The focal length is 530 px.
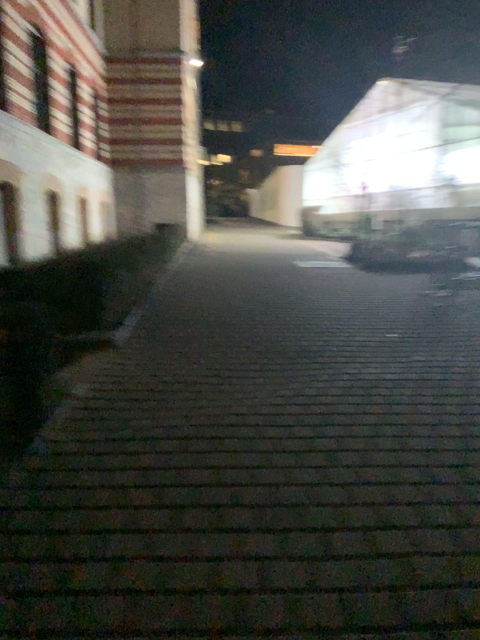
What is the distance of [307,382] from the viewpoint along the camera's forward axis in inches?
179

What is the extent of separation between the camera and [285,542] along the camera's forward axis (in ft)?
7.77

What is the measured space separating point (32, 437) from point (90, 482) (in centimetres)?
75

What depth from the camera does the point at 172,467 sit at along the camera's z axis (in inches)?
119

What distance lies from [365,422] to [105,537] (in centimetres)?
199

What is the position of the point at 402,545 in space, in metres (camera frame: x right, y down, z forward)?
(0.72, 1.03, 2.36)

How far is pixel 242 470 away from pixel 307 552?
0.78 metres

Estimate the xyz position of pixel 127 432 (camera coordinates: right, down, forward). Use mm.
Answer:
(-736, 789, 3516)

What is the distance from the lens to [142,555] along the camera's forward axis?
2.26 m

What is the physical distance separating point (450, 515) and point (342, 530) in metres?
0.57

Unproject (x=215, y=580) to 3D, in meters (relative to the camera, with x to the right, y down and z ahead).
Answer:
(-0.10, 1.06, 2.12)

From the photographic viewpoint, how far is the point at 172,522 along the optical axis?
2.50 m

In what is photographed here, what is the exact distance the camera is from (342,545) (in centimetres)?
235

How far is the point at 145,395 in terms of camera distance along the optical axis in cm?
424

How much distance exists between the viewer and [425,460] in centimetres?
315

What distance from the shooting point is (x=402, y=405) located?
403 centimetres
